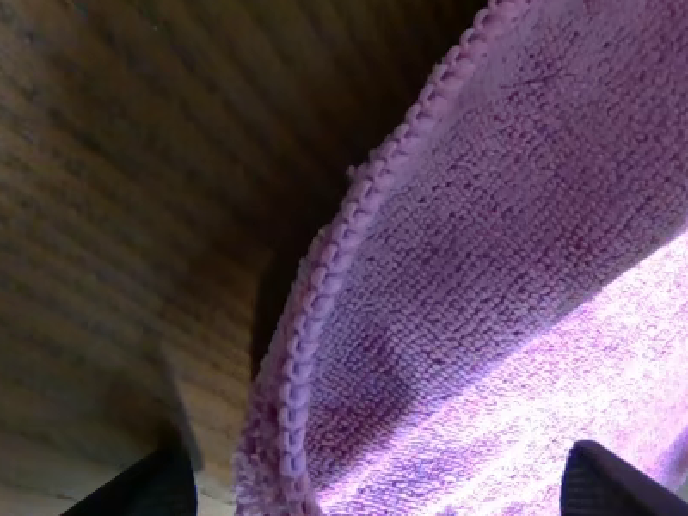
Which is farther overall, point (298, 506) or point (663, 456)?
point (663, 456)

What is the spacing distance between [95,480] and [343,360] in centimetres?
4.5

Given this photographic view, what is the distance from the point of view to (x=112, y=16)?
0.06 m

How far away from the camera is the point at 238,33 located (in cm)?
6.5

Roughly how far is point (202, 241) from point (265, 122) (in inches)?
0.73

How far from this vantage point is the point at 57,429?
83 mm

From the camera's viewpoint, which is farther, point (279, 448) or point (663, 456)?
point (663, 456)

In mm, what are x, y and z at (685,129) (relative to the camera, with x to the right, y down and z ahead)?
(59, -22, 94)

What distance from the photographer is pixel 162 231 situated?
0.243ft

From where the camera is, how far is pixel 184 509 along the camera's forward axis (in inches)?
3.81

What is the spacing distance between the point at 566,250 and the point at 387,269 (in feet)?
0.11

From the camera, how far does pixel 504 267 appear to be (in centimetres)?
9.6

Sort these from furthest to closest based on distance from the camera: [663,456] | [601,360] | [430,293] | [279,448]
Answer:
[663,456] → [601,360] → [430,293] → [279,448]

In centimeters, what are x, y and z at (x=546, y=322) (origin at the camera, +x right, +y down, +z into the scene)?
(3.8, 1.2, 10.4)

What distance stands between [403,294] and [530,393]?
0.220 ft

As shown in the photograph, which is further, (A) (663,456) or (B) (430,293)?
(A) (663,456)

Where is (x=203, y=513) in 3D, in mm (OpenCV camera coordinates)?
(-28, 51, 111)

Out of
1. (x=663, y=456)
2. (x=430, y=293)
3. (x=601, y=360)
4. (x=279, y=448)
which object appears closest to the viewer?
(x=279, y=448)

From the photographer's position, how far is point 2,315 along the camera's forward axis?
2.74 inches

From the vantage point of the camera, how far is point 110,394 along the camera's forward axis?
84 mm

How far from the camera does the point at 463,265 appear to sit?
9.4 cm

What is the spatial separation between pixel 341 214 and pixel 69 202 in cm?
3.2
